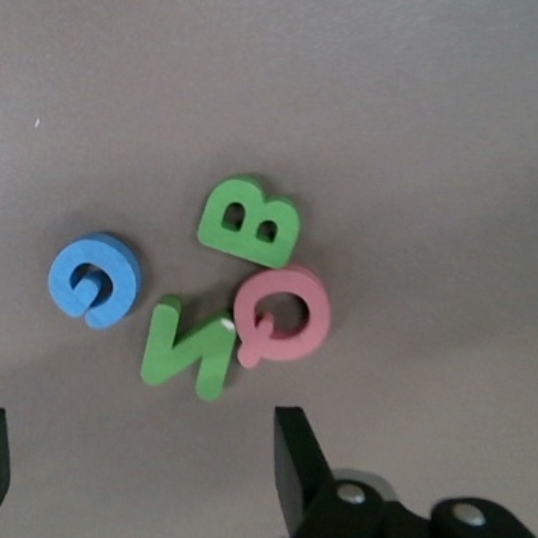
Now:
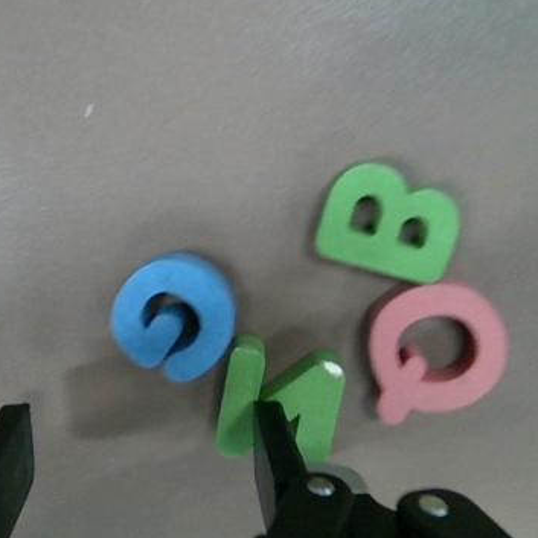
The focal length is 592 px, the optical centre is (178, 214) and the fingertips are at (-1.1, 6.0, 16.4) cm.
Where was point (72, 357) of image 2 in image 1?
[20, 306]
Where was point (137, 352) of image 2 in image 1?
[67, 305]
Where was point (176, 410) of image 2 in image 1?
[97, 348]
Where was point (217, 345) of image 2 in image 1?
[124, 303]
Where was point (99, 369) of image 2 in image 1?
[40, 316]
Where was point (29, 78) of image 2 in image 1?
out of view
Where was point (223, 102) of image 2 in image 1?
[136, 124]
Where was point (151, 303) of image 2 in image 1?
[78, 270]
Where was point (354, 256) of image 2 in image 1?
[224, 245]
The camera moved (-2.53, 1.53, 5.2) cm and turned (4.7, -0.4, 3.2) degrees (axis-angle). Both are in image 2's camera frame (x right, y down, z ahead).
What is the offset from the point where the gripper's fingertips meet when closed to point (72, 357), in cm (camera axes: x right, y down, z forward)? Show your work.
Same point in image 1: (20, 306)
Lens distortion: small
With the camera's turn undone = (20, 306) rotated by (-4.7, 0.4, -3.2) degrees = (29, 365)
Disparity in x = 29 - 72 = -43 px
Pixels from centre = 29 - 178 = -149 px
Depth = (focal length * move right - pixels from centre * move ahead) / disparity = (592 * (-2.53) - (-149) * 5.2) / (-43) = (-1497.76 - (-774.8)) / (-43) = -722.96 / (-43) = 16.8 cm
Right of the camera = (x - centre x) * depth / focal length = (72 - 178) * 16.8 / 592 = -3.0 cm
Down from the camera = (y - centre y) * depth / focal length = (357 - 214) * 16.8 / 592 = 4.1 cm
Offset = (right, down, depth) - fingertips = (-3.0, 4.1, 16.8) - (-1.1, 6.0, 16.4) = (-1.9, -1.9, 0.4) cm
If I closed now, would that point be between the fingertips? no
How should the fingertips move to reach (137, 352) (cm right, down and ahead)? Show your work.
Same point in image 1: (67, 305)
Lens distortion: small
With the camera's turn undone = (67, 305) rotated by (-4.7, 0.4, -3.2) degrees = (76, 361)
Disparity in x = 76 - 137 = -61 px
Pixels from centre = 76 - 178 = -102 px
Depth = (focal length * move right - pixels from centre * move ahead) / disparity = (592 * (-2.53) - (-102) * 5.2) / (-61) = (-1497.76 - (-530.4)) / (-61) = -967.36 / (-61) = 15.9 cm
Right of the camera = (x - centre x) * depth / focal length = (137 - 178) * 15.9 / 592 = -1.1 cm
Down from the camera = (y - centre y) * depth / focal length = (352 - 214) * 15.9 / 592 = 3.7 cm
Offset = (right, down, depth) - fingertips = (-1.1, 3.7, 15.9) - (-1.1, 6.0, 16.4) = (0.0, -2.3, -0.5) cm
If I closed now, would that point be between the fingertips? no
